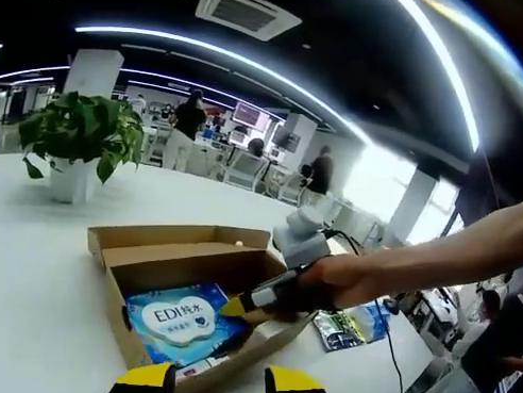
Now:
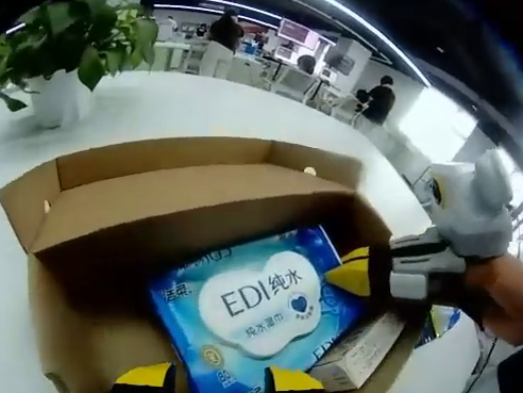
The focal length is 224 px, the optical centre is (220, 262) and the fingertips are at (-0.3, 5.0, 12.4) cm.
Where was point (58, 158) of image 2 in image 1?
[90, 228]
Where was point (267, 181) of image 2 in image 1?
[213, 249]
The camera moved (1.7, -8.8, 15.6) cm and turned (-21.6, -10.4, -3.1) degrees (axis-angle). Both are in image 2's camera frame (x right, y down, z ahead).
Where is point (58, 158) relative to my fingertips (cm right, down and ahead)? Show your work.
In image 1: (90, 228)
Lens distortion: too large to triangulate
Depth by eye ≈ 17.0 cm
Right of the camera ≈ -17.0 cm
Down from the camera ≈ -11.0 cm
Offset = (right, down, depth) - fingertips = (-17.0, -11.0, 17.0) - (-0.3, 5.0, 12.4) = (-16.7, -16.0, 4.6) cm
Is that point where the fingertips would close? no
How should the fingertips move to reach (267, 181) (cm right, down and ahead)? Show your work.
In image 1: (213, 249)
Lens distortion: too large to triangulate
Depth by eye ≈ 19.3 cm
Right of the camera ≈ 4.3 cm
Down from the camera ≈ -7.4 cm
Offset = (right, down, depth) - fingertips = (4.3, -7.4, 19.3) - (-0.3, 5.0, 12.4) = (4.6, -12.4, 6.9) cm
Is that point where the fingertips would close? no
